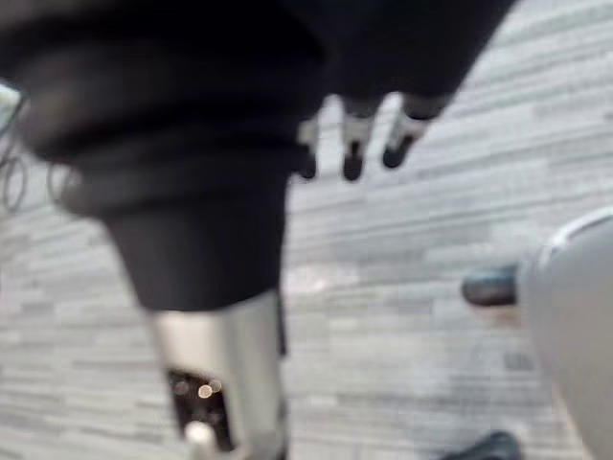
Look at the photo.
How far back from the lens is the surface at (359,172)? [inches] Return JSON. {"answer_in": 7}
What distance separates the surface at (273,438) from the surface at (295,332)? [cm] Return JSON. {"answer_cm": 48}
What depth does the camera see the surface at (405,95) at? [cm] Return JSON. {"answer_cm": 9}
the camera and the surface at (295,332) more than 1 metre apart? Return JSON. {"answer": false}
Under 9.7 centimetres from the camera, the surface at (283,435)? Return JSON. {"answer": true}
